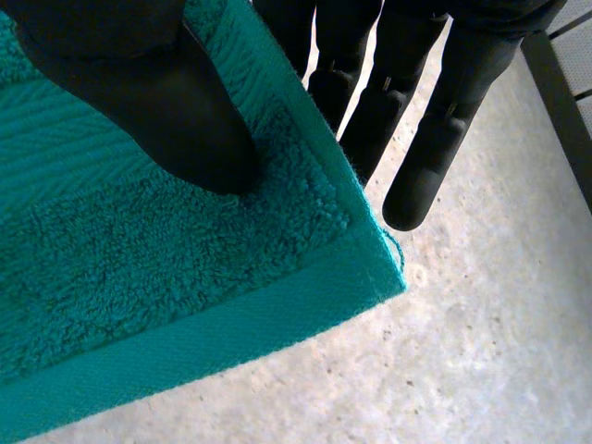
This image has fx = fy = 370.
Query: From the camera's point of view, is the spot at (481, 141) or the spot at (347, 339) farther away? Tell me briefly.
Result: the spot at (481, 141)
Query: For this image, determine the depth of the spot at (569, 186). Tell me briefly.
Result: Maybe 110.8 cm.
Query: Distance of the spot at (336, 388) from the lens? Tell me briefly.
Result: It's 57.2 cm away.
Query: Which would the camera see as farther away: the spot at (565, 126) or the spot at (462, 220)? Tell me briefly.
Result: Probably the spot at (565, 126).
